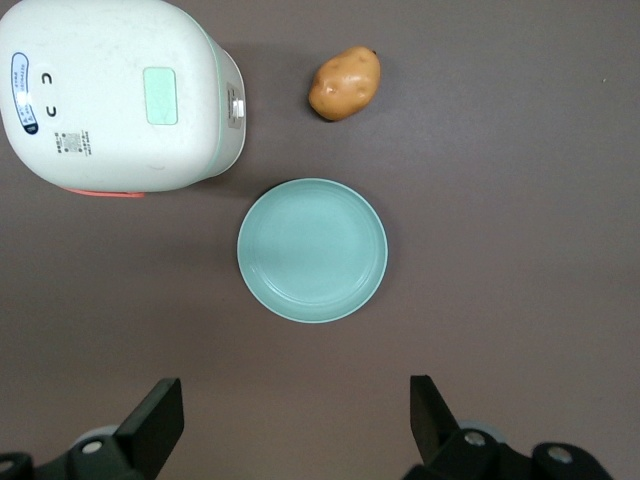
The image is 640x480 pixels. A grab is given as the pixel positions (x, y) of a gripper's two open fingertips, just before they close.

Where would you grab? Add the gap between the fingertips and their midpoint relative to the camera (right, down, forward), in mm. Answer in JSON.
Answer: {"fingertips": [[327, 52], [363, 119]], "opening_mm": 87, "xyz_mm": [25, -183, 456]}

